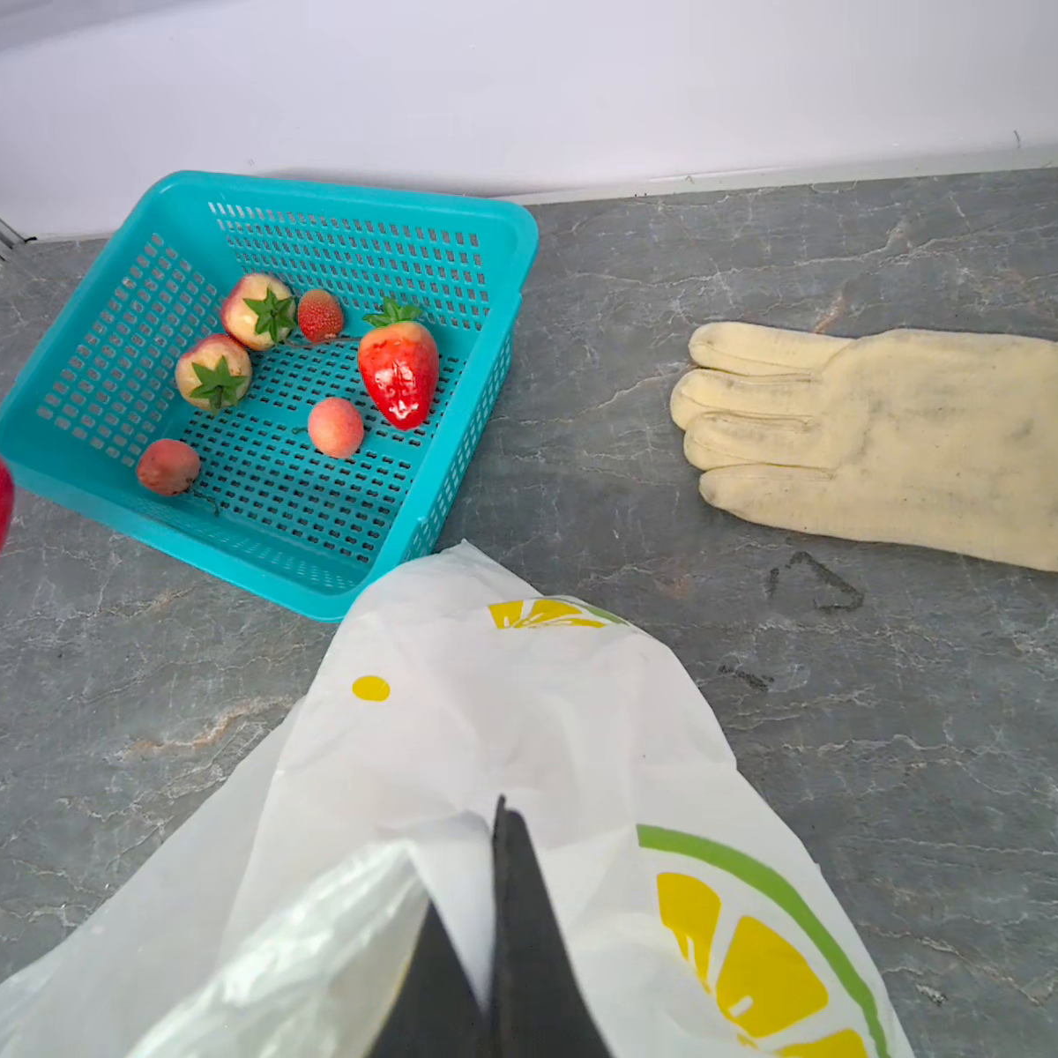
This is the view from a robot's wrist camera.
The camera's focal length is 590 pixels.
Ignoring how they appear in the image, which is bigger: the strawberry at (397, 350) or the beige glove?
beige glove
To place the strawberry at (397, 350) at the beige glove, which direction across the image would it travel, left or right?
right
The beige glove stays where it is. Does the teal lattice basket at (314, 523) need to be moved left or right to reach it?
right
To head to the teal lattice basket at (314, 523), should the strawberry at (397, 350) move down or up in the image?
down
